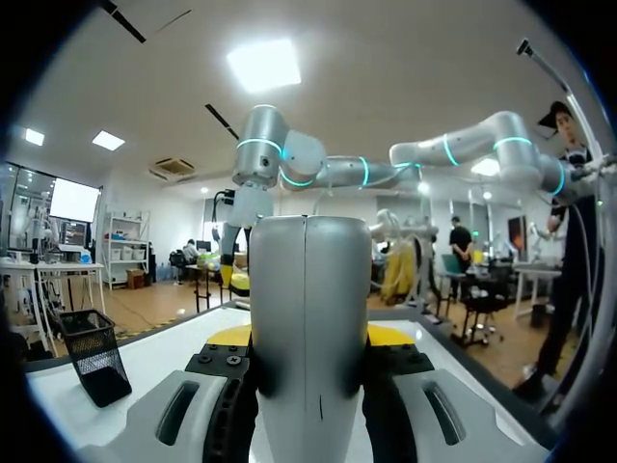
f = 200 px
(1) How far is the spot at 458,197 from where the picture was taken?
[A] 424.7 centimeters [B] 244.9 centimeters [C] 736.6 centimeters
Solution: [A] 424.7 centimeters
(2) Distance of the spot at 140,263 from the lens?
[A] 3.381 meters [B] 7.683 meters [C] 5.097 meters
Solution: [A] 3.381 meters
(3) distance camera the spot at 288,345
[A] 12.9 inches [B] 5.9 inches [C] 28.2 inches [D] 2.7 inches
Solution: [D] 2.7 inches
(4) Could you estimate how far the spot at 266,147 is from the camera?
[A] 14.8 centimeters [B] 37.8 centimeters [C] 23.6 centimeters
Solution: [B] 37.8 centimeters
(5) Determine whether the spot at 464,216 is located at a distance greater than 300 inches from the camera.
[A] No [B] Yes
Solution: [A] No
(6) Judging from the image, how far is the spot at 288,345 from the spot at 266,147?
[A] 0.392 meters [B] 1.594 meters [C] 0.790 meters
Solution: [A] 0.392 meters
